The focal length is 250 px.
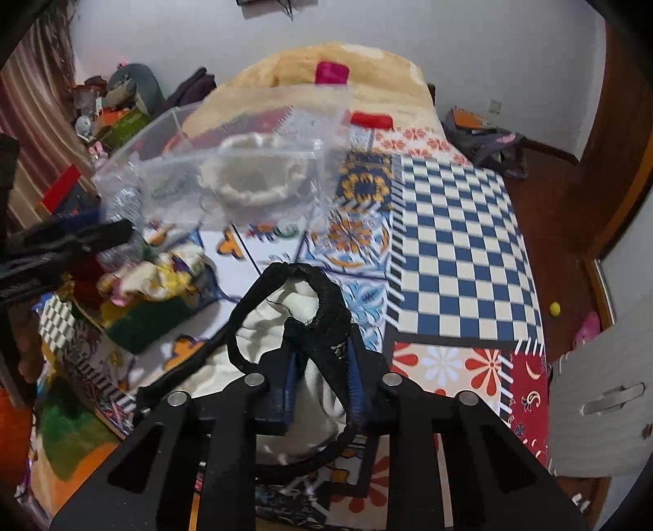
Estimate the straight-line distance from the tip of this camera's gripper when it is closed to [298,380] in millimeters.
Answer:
36

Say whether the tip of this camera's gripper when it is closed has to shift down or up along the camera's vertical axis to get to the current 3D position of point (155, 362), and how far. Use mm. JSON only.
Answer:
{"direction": "down", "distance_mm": 29}

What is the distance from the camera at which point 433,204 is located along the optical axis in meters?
0.204

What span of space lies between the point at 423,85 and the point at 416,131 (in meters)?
0.318

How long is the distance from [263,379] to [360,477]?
0.087 meters

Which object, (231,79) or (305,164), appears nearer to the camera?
(305,164)

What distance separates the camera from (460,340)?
13.8 cm

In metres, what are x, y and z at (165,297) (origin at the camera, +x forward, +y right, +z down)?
(0.128, -0.090, 0.016)

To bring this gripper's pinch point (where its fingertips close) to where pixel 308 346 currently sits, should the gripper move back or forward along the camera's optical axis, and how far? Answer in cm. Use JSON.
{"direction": "back", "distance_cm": 3.1}

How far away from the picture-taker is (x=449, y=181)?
0.722ft

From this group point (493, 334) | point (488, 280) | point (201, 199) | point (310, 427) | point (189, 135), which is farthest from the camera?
point (189, 135)

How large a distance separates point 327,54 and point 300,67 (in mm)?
88

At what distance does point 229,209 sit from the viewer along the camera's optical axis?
0.190 metres

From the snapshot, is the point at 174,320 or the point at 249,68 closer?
the point at 174,320

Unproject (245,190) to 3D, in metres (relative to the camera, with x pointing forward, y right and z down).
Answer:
(0.168, -0.053, -0.057)

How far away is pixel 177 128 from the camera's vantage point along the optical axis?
0.905 ft

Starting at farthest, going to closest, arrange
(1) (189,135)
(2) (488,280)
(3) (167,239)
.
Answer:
(1) (189,135), (3) (167,239), (2) (488,280)

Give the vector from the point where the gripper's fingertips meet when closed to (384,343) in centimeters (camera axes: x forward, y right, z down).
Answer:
(1.4, 3.8, 0.7)

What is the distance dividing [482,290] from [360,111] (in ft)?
1.499

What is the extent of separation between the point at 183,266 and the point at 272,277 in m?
0.066

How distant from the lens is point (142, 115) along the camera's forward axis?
3.724 feet

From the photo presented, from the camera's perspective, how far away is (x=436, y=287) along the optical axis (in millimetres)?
160

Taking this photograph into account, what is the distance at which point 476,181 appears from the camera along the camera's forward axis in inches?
8.59

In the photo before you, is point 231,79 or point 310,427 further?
point 231,79

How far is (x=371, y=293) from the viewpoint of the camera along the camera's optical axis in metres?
0.163

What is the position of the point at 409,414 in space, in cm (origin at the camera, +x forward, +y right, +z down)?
(6.0, 2.5, 4.1)

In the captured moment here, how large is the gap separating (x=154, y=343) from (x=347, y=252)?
160 mm
